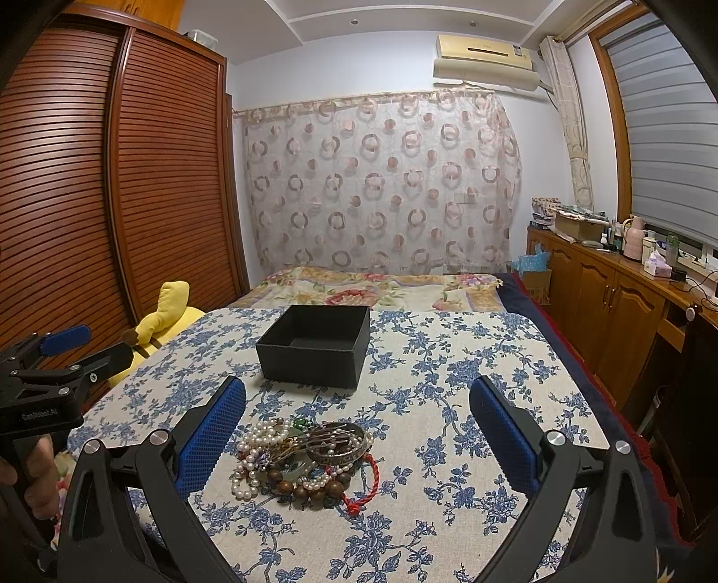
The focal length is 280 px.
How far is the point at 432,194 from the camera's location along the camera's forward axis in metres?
2.01

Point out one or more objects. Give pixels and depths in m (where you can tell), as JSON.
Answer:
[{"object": "pearl strand", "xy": [251, 448]}, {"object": "metal bangle", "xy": [341, 441]}, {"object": "black box", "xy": [314, 352], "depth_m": 0.315}, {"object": "red cord", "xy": [365, 486]}, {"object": "blue-flowered cloth", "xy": [448, 358], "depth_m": 0.371}]

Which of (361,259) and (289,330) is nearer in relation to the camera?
(289,330)

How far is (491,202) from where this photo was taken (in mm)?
1912

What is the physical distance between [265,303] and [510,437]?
1252 mm

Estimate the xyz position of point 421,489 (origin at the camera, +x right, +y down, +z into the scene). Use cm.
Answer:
(5.5, 16.1, 19.3)

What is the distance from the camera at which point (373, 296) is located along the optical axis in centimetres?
134.6

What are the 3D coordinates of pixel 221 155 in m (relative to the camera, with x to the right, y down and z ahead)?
(-0.719, -0.778, 1.179)

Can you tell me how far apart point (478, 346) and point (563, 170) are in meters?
2.36

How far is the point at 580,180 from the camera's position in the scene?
1.40m

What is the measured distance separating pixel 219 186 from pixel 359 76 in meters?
1.53

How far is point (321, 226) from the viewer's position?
88.11 inches

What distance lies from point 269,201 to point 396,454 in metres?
2.36

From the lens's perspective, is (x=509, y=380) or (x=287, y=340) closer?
(x=509, y=380)

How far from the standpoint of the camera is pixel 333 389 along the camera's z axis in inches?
13.04

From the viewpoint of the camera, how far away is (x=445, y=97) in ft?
5.46

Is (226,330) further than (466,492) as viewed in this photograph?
Yes

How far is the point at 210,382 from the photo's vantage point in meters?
0.35
